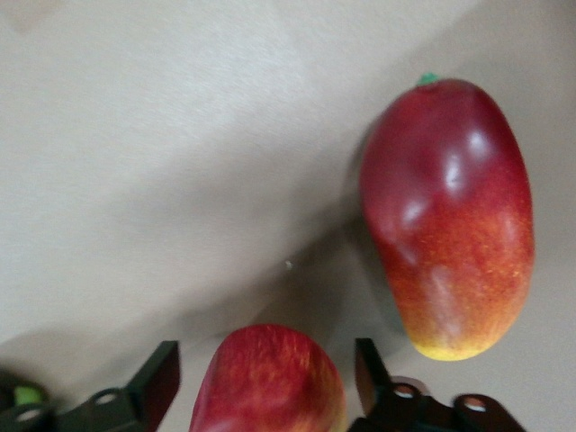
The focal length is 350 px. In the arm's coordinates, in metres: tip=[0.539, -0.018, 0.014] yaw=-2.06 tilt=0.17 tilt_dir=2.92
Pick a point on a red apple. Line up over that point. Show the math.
Red apple: pixel (271, 382)
Spot straight below the gripper: (268, 351)
Gap right in the image ≈ 0.002 m
Gap up in the image ≈ 0.010 m (as if seen from straight overhead; perspective puts the point's pixel below the landing spot)
Image right, in the arm's axes = (cos(yaw), sin(yaw)) = (cos(-2.06), sin(-2.06)) = (-0.470, -0.883)
Image up, in the arm's axes = (-sin(yaw), cos(yaw)) = (0.883, -0.470)
Move = gap right × image right + gap up × image up = 0.002 × (-0.470, -0.883) + 0.010 × (0.883, -0.470) = (0.008, -0.006) m
New position = tip + move = (0.539, -0.018) + (0.008, -0.006) = (0.547, -0.024) m
Length of the move = √(0.008² + (-0.006)²) = 0.010 m
Lined up already (within 0.02 m)? 0.010 < 0.02, so yes
